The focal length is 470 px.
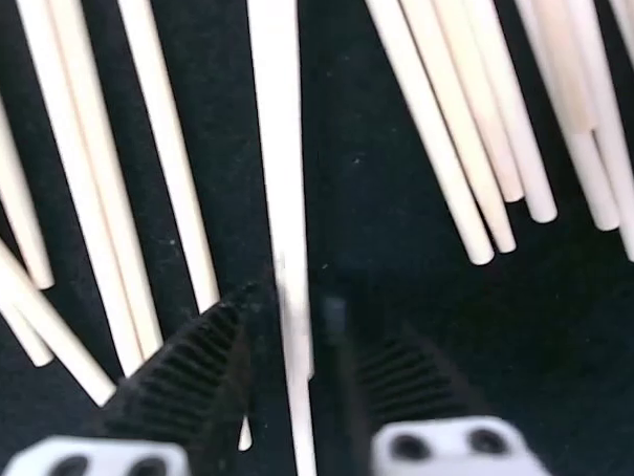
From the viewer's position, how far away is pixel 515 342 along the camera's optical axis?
137 mm

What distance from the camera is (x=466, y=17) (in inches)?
3.87

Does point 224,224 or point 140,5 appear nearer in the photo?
point 140,5

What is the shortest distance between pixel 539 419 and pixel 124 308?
0.13 metres

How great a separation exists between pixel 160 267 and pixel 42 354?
40 millimetres

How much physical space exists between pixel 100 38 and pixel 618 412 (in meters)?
0.18

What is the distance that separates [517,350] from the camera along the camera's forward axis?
13.9cm

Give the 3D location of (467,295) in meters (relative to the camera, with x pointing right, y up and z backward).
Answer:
(0.041, -0.015, -0.130)

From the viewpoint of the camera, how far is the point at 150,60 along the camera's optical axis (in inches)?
3.92

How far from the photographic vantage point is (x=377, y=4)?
0.311 feet

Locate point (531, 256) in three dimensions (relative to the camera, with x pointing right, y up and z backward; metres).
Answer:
(0.057, -0.005, -0.127)

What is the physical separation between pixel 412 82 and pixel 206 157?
0.05 m

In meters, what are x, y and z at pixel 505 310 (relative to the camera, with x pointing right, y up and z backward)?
(0.052, -0.020, -0.133)

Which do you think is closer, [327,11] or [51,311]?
[327,11]

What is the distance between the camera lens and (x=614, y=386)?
0.482 ft

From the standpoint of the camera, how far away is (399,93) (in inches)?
4.24

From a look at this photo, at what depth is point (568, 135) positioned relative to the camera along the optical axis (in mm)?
113

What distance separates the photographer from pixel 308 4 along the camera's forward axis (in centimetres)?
9.9

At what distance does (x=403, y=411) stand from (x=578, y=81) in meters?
0.08
